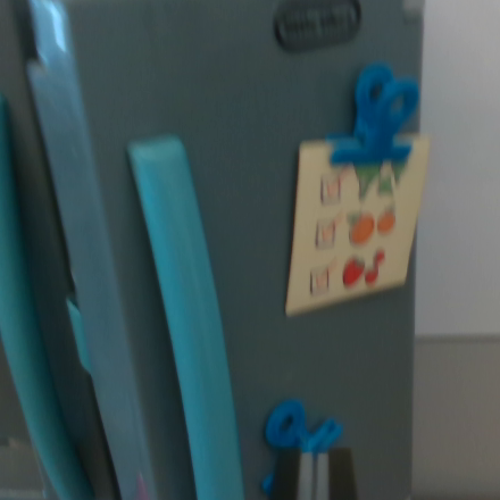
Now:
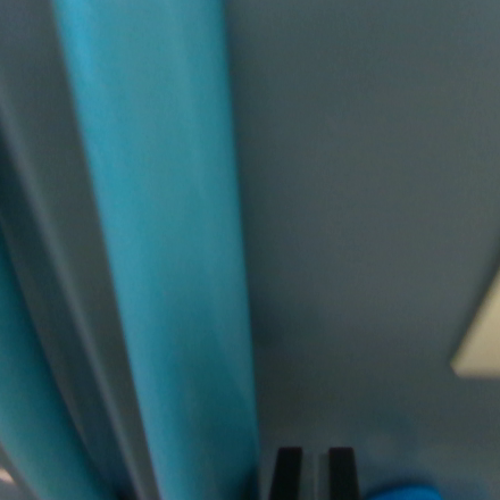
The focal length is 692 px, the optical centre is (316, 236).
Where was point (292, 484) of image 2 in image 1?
on the gripper
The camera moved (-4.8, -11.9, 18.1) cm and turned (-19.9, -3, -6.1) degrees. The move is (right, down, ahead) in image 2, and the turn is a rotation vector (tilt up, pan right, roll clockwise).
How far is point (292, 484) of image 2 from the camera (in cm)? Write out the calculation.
Match in image 1: it moves with the camera, so can't triangulate
Depth by eye ≈ 12.6 cm
